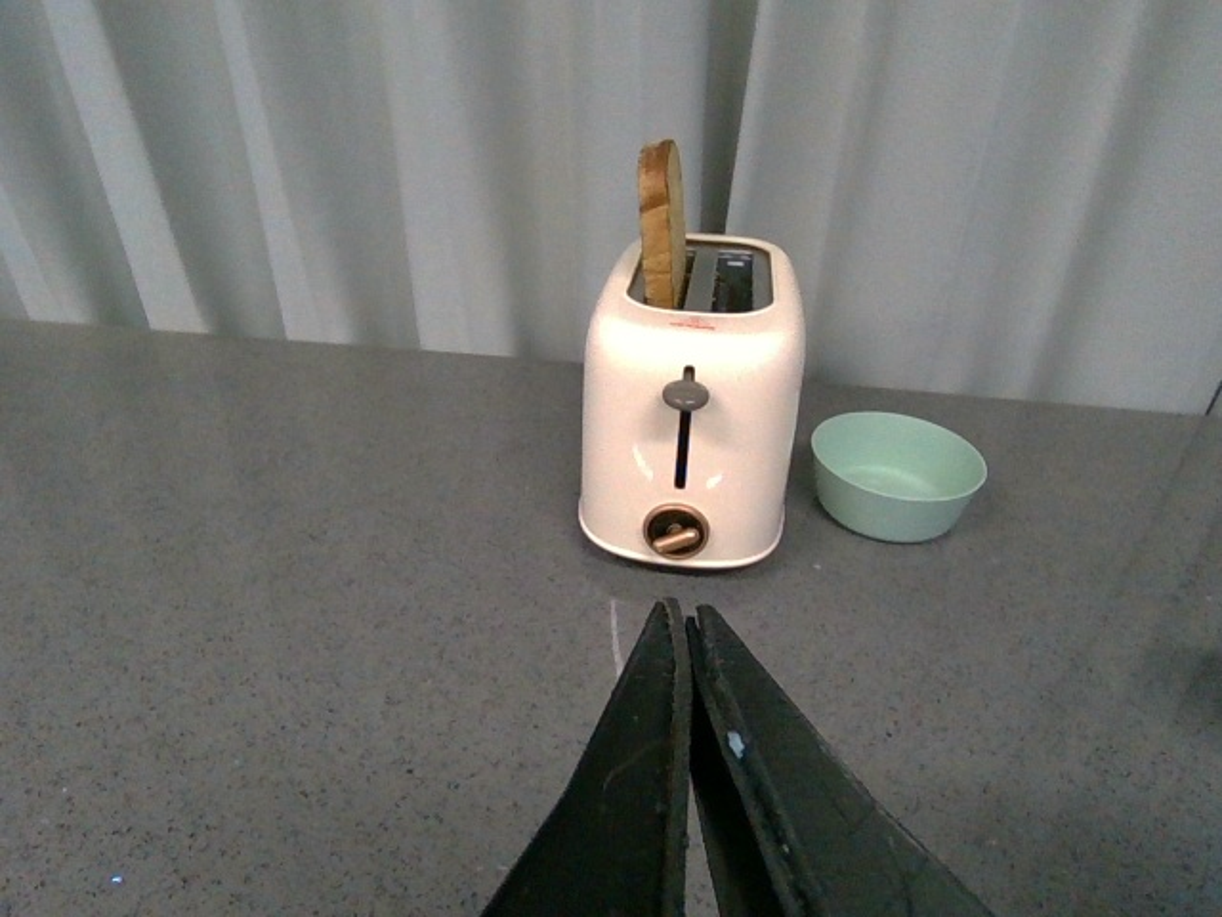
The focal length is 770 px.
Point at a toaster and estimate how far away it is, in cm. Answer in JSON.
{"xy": [694, 386], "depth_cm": 39.1}
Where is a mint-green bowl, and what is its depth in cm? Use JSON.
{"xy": [898, 478], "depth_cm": 58.1}
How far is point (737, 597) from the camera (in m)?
0.469
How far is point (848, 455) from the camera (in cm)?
58.5
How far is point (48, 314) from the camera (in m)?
0.819
